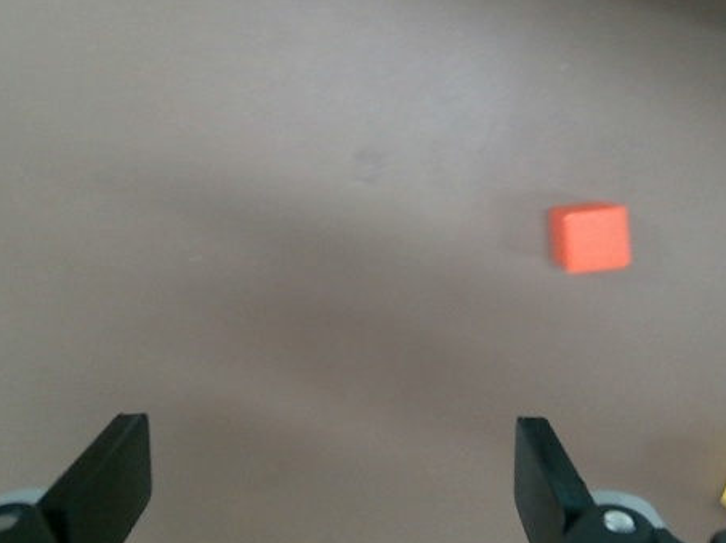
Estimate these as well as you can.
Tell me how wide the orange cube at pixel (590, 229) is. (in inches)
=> Around 2.5 in
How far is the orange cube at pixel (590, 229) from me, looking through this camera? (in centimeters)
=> Around 50.3 cm
